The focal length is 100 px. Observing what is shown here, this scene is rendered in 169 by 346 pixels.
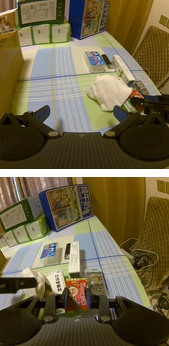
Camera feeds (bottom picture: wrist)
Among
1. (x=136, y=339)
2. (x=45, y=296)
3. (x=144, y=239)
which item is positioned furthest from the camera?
(x=144, y=239)

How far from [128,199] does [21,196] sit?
1379 millimetres

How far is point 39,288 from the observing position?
16.4 centimetres

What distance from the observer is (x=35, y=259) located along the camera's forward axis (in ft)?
1.098

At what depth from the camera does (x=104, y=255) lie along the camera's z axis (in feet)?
1.004

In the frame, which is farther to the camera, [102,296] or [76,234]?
[76,234]

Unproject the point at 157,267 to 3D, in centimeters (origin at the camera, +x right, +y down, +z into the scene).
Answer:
(51.6, 3.0, 54.6)

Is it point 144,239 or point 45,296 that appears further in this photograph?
point 144,239

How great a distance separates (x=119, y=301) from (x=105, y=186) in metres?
0.701

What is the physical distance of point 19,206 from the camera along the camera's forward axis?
32.4cm

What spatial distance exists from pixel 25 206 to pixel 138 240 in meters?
0.836

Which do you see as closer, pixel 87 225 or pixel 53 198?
pixel 53 198

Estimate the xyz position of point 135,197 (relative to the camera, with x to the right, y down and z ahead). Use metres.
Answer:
(0.406, -0.507, 0.564)

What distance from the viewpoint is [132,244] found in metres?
0.842

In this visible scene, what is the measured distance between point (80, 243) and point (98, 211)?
1.321 ft

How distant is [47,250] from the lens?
1.002 ft

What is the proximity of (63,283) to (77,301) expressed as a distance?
0.081 metres

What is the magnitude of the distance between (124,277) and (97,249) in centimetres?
13.8

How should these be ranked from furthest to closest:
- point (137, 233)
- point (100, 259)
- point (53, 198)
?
point (137, 233) > point (53, 198) > point (100, 259)

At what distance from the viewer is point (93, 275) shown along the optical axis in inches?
8.83

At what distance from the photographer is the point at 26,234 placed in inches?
16.75

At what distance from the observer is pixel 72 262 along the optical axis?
239mm

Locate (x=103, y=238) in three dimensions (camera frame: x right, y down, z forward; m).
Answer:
(0.077, -0.090, 0.376)
